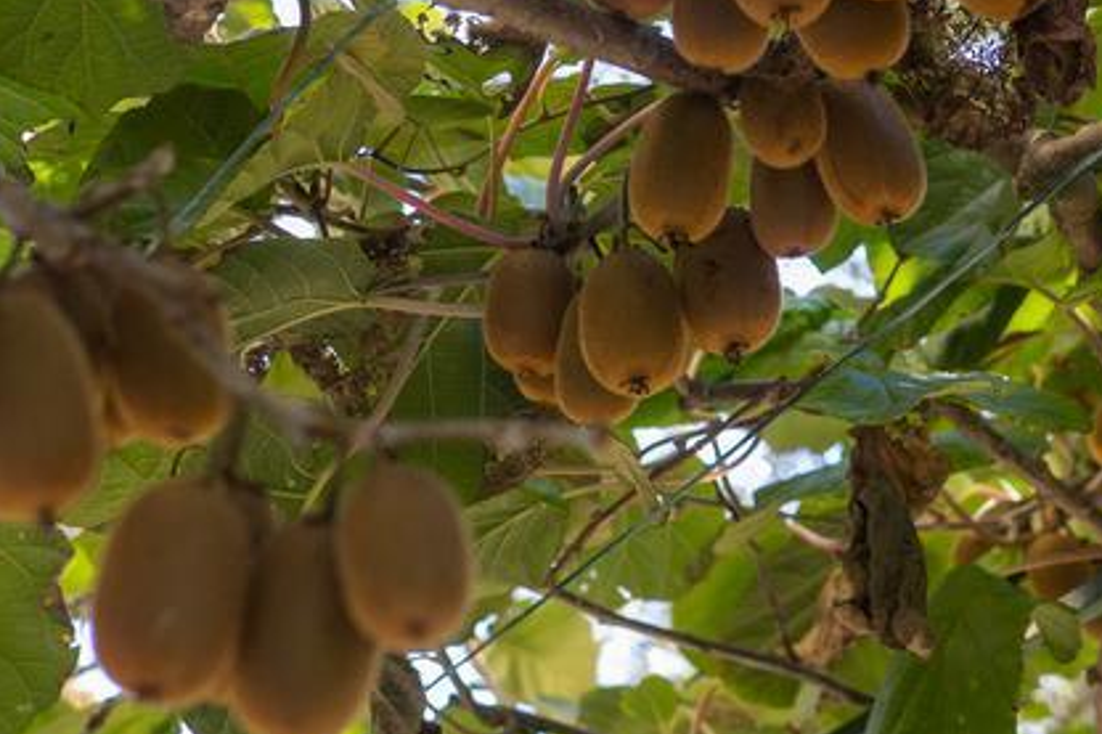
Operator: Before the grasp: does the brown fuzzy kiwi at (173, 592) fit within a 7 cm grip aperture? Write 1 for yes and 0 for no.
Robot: 1
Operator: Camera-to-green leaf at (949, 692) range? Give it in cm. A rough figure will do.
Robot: 166
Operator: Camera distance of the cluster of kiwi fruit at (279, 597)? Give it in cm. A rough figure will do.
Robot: 93
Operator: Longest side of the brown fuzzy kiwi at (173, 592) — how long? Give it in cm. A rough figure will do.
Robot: 6
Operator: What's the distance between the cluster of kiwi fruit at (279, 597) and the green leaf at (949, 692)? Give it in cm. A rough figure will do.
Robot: 78
